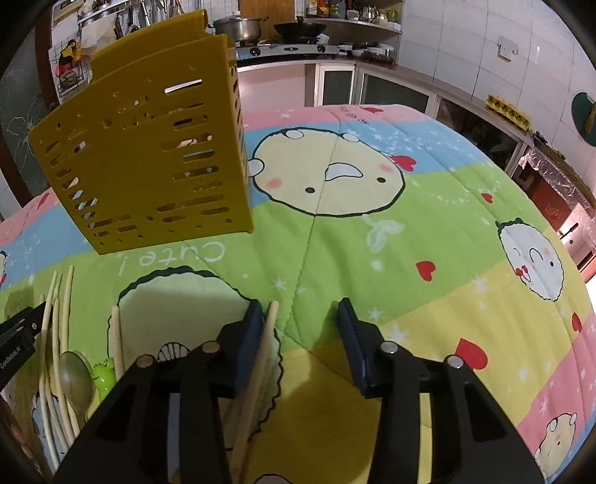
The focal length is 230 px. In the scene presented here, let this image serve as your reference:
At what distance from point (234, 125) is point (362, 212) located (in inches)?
4.20

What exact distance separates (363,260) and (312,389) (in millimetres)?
83

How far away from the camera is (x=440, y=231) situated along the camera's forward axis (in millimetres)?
151

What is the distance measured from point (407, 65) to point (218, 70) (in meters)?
1.942

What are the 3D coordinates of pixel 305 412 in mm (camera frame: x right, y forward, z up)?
(3, 89, -81)

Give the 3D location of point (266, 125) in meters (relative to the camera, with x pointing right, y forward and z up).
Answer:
(-0.039, 0.249, 0.144)

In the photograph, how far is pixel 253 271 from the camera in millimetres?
140

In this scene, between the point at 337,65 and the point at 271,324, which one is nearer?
the point at 271,324

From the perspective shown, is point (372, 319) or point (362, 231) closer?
point (372, 319)

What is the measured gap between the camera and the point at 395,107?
0.322 meters

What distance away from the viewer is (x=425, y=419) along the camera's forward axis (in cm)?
7.8

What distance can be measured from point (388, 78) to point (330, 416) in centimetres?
142.6

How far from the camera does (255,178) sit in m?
0.196

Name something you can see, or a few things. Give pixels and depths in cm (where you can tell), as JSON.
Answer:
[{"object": "holder", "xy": [148, 148], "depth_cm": 10.0}, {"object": "single chopstick", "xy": [266, 342], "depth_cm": 11.2}, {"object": "spoon", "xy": [76, 379]}]

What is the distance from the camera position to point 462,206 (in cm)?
16.8

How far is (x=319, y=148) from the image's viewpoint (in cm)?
21.8

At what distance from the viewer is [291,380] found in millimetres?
100

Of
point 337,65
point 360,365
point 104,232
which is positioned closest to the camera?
point 360,365
